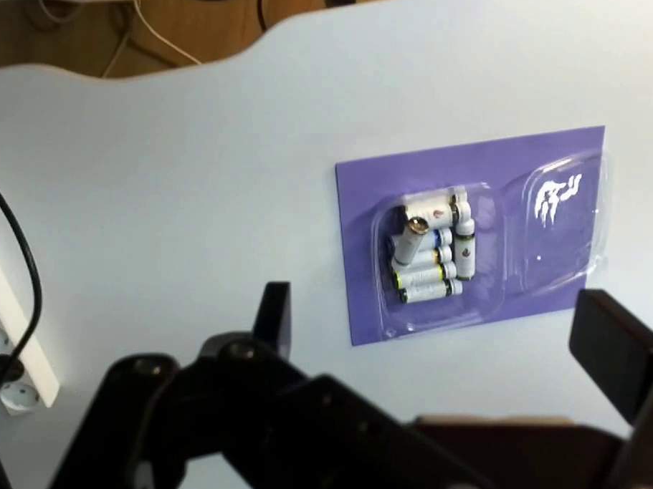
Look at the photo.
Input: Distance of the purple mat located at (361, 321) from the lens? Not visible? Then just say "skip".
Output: approx. 68.2 centimetres
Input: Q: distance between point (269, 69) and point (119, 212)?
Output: approx. 22.3 centimetres
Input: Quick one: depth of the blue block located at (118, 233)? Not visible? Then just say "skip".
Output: skip
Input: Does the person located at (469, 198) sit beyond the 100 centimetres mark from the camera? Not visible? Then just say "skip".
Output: skip
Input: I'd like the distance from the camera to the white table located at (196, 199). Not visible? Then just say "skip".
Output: approx. 58.2 centimetres
